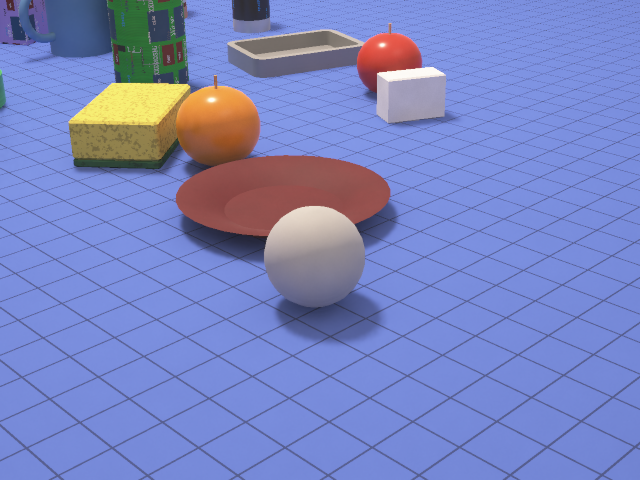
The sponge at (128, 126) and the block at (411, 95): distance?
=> 25.0 cm
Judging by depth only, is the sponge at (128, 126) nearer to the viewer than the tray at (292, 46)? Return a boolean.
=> True
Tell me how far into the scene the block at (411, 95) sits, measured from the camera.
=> 84.4 cm
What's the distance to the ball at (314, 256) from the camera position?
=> 51.6 cm
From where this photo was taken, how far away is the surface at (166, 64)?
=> 92.7 cm
